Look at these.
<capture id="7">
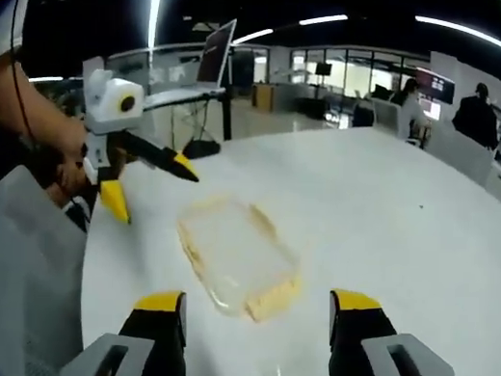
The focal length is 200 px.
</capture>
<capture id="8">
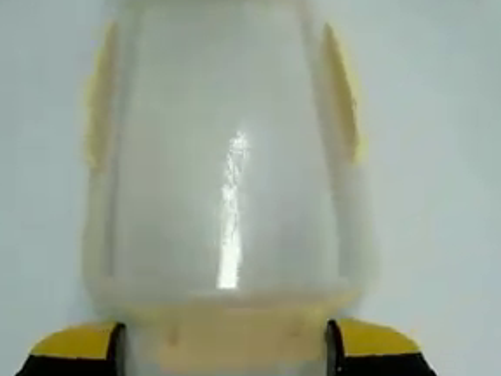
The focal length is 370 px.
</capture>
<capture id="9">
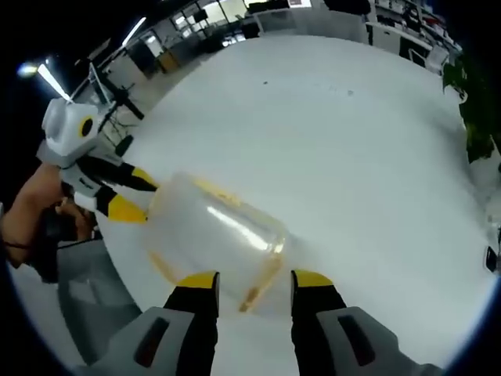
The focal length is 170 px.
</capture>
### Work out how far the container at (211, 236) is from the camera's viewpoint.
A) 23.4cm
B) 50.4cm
A

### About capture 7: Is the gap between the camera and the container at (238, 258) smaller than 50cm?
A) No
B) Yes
B

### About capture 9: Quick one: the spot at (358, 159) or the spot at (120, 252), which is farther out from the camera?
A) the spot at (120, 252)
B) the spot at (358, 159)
A

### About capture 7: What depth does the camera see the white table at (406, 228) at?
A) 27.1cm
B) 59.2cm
A

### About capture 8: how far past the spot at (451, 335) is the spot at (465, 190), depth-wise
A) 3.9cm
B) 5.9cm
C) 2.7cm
C

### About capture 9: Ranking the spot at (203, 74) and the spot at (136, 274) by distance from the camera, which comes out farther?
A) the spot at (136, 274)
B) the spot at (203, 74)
B

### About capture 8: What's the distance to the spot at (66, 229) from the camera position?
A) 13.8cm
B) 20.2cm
A

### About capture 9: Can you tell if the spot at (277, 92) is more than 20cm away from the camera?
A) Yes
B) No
A

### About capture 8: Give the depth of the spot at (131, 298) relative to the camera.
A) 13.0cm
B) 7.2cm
A

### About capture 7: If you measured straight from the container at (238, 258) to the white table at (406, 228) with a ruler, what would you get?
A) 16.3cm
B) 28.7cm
B

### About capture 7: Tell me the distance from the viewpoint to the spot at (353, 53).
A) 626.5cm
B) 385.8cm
B

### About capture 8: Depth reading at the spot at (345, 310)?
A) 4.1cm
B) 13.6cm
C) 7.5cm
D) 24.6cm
B

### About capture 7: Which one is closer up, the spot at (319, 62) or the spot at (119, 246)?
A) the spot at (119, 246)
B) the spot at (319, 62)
A

